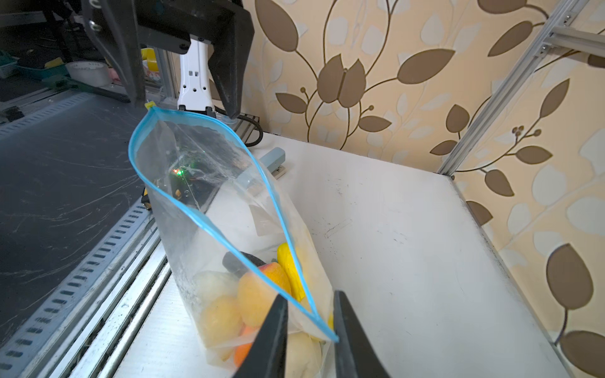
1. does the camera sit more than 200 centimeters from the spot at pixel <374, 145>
No.
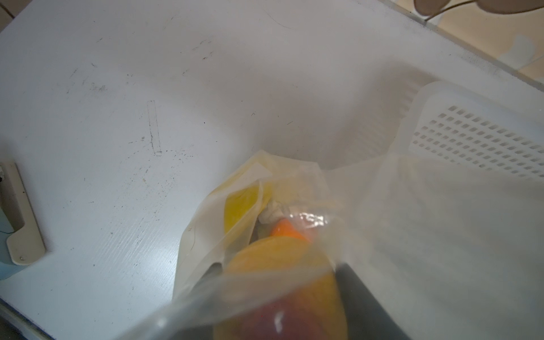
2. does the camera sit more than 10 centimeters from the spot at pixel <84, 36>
Yes.
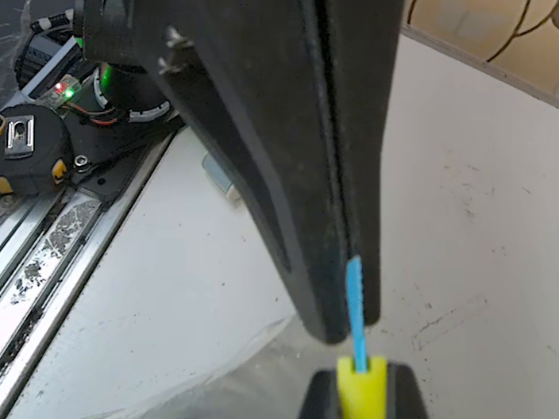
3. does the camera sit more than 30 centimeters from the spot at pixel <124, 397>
Yes.
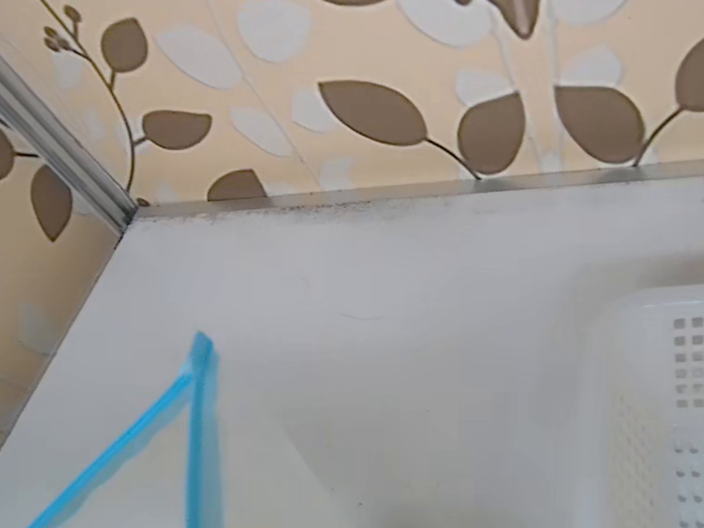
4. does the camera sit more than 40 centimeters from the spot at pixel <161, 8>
Yes.
